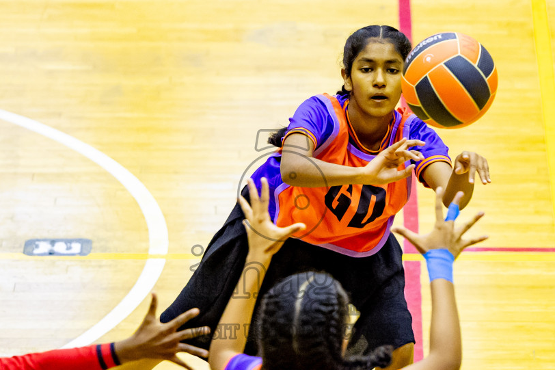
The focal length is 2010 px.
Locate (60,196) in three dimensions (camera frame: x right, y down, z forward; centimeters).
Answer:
(-123, 7, 1137)

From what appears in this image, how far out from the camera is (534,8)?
14.2 metres

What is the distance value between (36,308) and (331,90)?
3.41m

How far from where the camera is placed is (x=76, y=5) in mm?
14330

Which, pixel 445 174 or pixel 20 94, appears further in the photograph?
pixel 20 94

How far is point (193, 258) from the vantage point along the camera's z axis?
34.6ft

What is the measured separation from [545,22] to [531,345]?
4827 mm

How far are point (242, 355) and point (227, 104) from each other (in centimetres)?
733

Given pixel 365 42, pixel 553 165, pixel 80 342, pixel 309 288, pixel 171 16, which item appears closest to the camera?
pixel 309 288

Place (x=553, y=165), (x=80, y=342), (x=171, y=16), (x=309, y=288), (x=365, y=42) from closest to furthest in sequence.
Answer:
(x=309, y=288) → (x=365, y=42) → (x=80, y=342) → (x=553, y=165) → (x=171, y=16)

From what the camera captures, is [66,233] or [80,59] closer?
[66,233]

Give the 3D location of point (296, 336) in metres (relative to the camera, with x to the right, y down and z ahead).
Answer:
(0.05, 0.37, 4.95)

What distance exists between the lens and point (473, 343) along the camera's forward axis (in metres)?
9.61

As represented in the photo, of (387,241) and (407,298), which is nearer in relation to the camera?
(387,241)

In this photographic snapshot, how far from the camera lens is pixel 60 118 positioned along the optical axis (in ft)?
40.7

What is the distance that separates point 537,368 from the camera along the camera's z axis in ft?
30.5

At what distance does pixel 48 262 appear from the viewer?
10.6m

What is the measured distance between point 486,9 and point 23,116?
358 cm

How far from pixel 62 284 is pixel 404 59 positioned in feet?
12.2

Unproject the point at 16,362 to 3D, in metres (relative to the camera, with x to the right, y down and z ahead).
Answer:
(-0.69, 0.47, 5.32)

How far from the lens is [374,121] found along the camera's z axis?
23.3ft

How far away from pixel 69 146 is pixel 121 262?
1.65m

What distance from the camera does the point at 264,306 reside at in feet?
16.9
